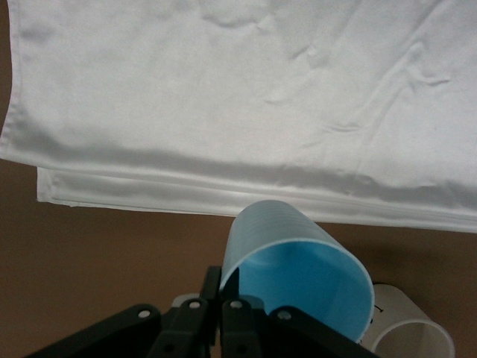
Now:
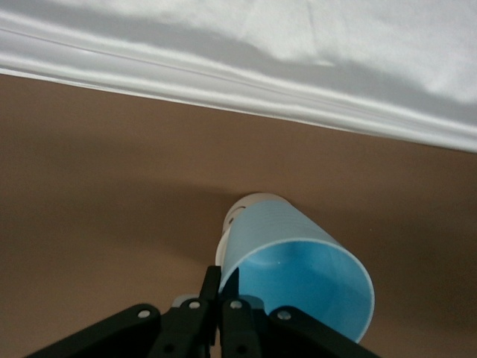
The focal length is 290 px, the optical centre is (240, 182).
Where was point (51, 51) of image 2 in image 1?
[208, 194]
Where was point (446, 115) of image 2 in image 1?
out of view
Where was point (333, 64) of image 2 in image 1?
[430, 182]
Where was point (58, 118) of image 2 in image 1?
[211, 239]
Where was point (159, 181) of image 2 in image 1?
hidden
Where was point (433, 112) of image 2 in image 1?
out of view
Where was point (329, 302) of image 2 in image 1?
moved
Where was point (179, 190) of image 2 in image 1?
hidden
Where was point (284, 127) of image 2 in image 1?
[391, 231]
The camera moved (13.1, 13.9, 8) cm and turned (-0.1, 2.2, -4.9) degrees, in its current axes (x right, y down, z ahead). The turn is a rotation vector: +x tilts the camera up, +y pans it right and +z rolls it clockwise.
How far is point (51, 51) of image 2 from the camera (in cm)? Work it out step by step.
Same point in image 1: (208, 194)
Lens distortion: small
With the camera's turn undone = (208, 194) rotated by (0.1, -2.2, 4.9) degrees = (196, 190)
Shift in x = 196 − 51 = 145 px
Pixels from centre = 196 − 240 = -44 px
Depth = (focal length × move right − pixels from centre × move ahead) / shift = (290 × 13.1 − (-44) × 8) / 145 = (3799 − (-352)) / 145 = 4151 / 145 = 28.6 cm
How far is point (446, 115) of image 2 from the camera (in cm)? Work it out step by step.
Same point in image 1: out of view, so can't triangulate
Depth by eye ≈ 30.4 cm
